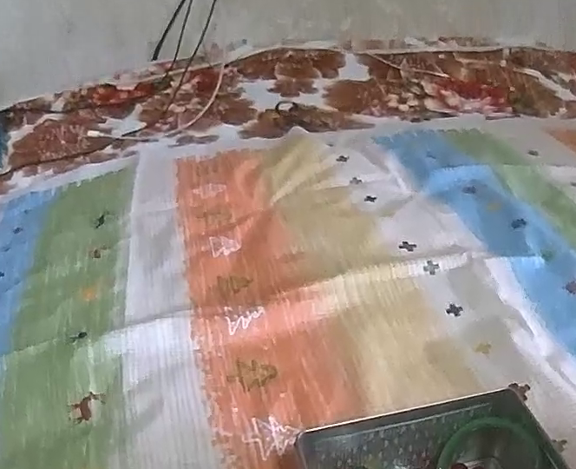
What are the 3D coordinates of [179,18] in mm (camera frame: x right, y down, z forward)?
(-244, -478, 1085)

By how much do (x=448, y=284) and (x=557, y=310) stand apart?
0.110 meters

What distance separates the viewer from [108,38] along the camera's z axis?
107.4cm

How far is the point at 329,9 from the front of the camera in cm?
112.4

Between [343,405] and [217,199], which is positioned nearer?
[343,405]

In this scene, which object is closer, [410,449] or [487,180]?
[410,449]

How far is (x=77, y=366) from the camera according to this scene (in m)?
0.428

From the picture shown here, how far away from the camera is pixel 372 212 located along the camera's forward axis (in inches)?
24.93

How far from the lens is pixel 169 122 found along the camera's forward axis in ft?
3.094

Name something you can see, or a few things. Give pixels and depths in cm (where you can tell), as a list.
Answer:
- striped cloth [60, 357]: 43.8 cm
- green bangle [485, 448]

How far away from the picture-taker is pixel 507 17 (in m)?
1.167

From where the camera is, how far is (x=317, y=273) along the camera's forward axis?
52.5 cm

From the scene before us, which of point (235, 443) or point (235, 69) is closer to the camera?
point (235, 443)

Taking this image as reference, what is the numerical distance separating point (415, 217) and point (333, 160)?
186 millimetres

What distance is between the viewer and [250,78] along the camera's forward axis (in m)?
1.074

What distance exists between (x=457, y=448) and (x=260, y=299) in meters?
0.245

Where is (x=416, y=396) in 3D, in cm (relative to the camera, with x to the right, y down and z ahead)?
(9.8, 12.3, 38.6)

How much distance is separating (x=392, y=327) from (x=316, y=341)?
0.070 metres
